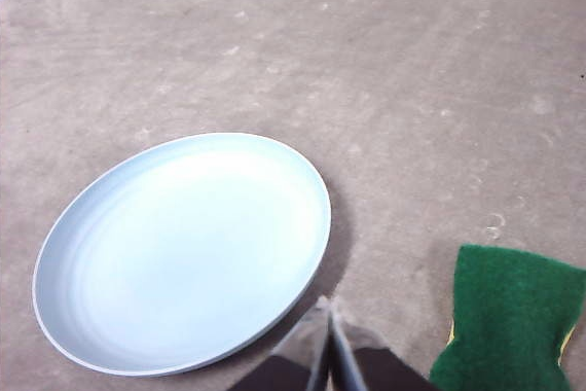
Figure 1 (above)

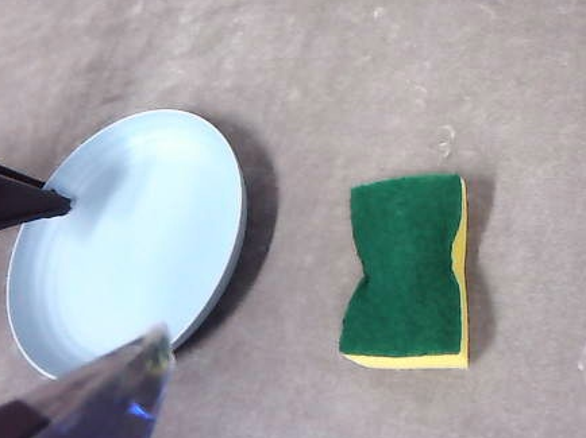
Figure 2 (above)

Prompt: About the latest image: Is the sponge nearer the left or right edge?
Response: right

